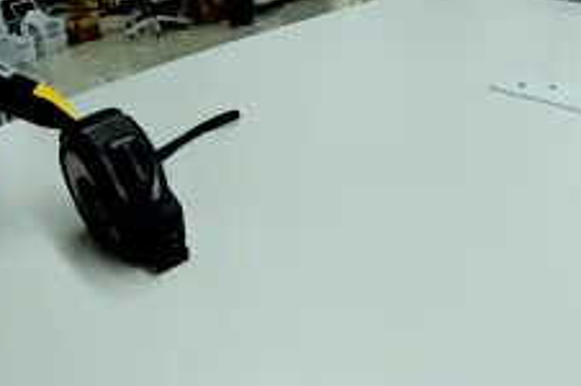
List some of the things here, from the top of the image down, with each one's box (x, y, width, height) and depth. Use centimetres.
white plastic bin: [21, 10, 46, 47], 470.5 cm
black tape measure: [59, 108, 180, 165], 31.1 cm

